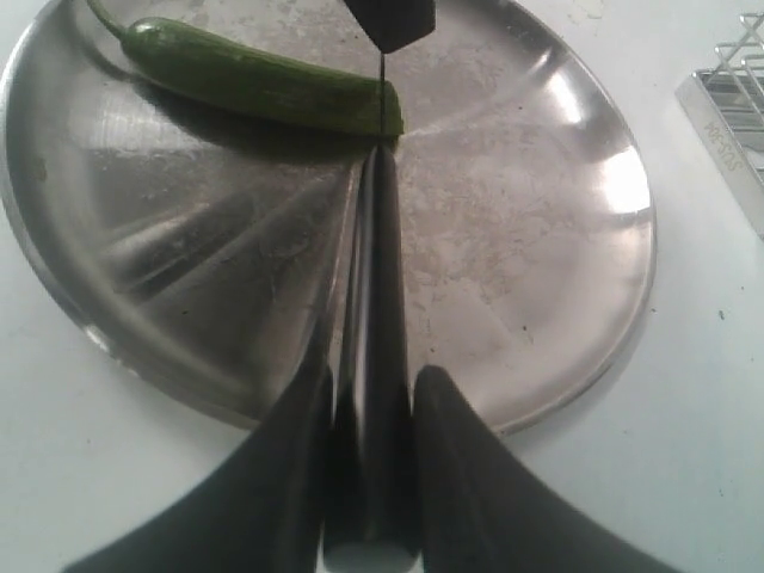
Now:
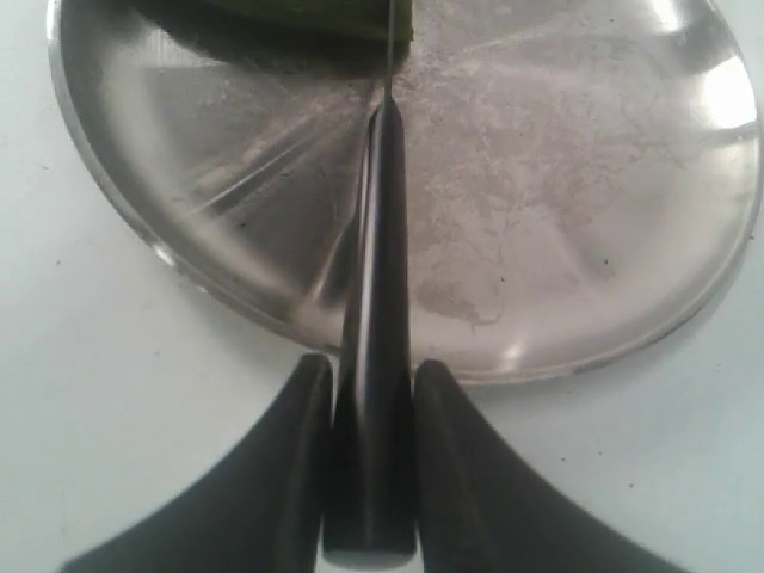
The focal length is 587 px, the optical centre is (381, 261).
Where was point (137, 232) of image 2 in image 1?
[70, 315]
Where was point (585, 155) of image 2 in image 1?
[501, 231]
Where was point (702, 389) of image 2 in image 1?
[616, 447]
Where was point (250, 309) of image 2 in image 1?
[184, 393]
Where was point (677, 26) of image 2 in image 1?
[577, 114]
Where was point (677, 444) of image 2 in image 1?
[596, 502]
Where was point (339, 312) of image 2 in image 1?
[273, 390]
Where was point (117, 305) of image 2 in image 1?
[48, 393]
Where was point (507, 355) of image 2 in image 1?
hidden
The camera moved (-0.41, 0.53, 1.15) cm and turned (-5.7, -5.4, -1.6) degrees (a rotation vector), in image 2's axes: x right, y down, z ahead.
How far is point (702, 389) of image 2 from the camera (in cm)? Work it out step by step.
Match in image 1: (616, 447)
Lens distortion: small
Corrected for the turn = (616, 447) rotated by (5.7, 5.4, 1.6) degrees = (671, 398)
Parallax in x = 671 − 702 = -31 px
Pixels from centre = 671 − 381 = 290 px
Depth = (focal length × move right − pixels from centre × move ahead) / parallax = (587 × (-0.41) − 290 × 1.15) / (-31) = (-240.67 − 333.5) / (-31) = -574.17 / (-31) = 18.5 cm
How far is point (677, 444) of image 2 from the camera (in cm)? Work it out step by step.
Match in image 1: (596, 502)
Lens distortion: small
Corrected for the turn = (596, 502) rotated by (5.7, 5.4, 1.6) degrees = (646, 451)
Parallax in x = 646 − 677 = -31 px
Pixels from centre = 646 − 381 = 265 px
Depth = (focal length × move right − pixels from centre × move ahead) / parallax = (587 × (-0.41) − 265 × 1.15) / (-31) = (-240.67 − 304.75) / (-31) = -545.42 / (-31) = 17.6 cm
